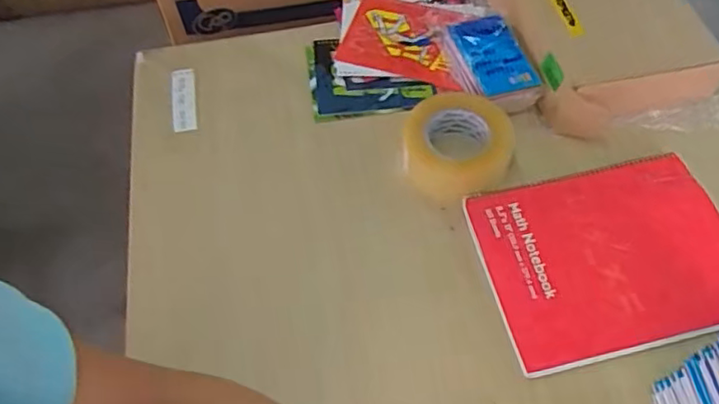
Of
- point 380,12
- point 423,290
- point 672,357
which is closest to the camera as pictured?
point 672,357

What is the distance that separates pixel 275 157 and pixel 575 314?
43.1 centimetres

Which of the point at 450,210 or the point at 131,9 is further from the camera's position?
the point at 131,9

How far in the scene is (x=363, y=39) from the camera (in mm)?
905

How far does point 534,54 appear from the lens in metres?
0.910

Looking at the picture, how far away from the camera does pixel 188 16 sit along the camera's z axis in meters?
1.060

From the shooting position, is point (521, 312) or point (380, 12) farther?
point (380, 12)

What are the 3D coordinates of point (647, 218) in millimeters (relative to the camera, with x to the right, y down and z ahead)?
(338, 19, 706)

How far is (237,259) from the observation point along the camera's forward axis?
0.814m

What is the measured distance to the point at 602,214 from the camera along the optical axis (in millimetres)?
714

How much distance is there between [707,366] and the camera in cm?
51.9

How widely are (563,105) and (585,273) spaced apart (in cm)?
22.0

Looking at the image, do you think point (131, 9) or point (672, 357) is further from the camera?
point (131, 9)

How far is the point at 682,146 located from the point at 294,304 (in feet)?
1.767

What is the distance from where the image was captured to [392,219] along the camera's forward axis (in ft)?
2.491

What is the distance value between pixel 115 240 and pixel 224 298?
48.02 inches

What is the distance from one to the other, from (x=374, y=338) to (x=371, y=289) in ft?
0.196

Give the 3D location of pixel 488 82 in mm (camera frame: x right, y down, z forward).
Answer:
(169, -157, 790)

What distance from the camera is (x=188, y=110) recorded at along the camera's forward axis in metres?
0.846

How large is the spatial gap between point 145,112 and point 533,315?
592mm

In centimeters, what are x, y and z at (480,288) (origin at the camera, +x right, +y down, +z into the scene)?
(13.9, 9.9, 69.5)

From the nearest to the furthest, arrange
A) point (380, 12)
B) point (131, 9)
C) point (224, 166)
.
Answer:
1. point (224, 166)
2. point (380, 12)
3. point (131, 9)

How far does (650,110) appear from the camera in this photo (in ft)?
2.602
